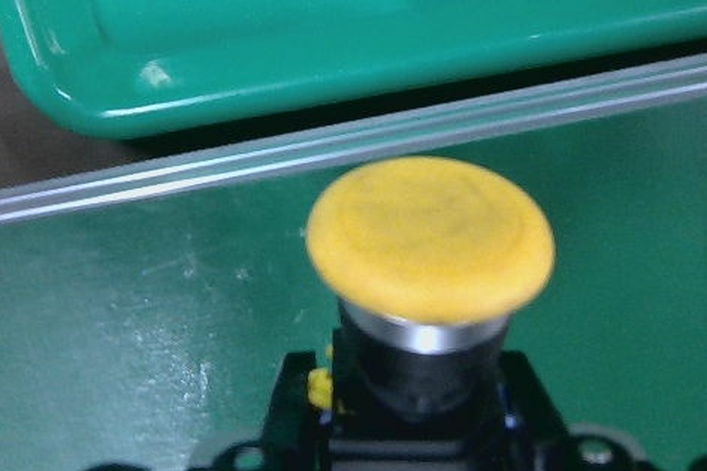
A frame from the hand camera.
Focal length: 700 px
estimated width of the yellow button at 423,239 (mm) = 44
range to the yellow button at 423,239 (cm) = 12.2
